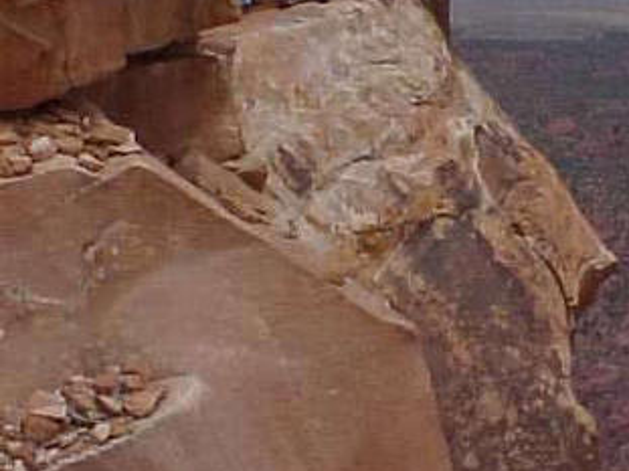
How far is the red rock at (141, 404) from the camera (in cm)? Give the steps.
Edges: (124, 399), (163, 399)
Physical size ≈ 14.6 cm
Size in pixels = 163 − 124 = 39 px
Focal length ≈ 1880 px
Distance = focal length × physical size ÷ size in pixels = 1880 × 14.6 ÷ 39 = 703.8 cm
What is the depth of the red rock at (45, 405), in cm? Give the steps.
Edges: (27, 408), (67, 408)
Physical size ≈ 15.2 cm
Size in pixels = 67 − 27 = 40 px
Distance = focal length × physical size ÷ size in pixels = 1880 × 15.2 ÷ 40 = 714.4 cm
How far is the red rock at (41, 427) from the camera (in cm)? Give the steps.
Edges: (23, 427), (63, 427)
Physical size ≈ 15.0 cm
Size in pixels = 63 − 23 = 40 px
Distance = focal length × physical size ÷ size in pixels = 1880 × 15.0 ÷ 40 = 705.0 cm
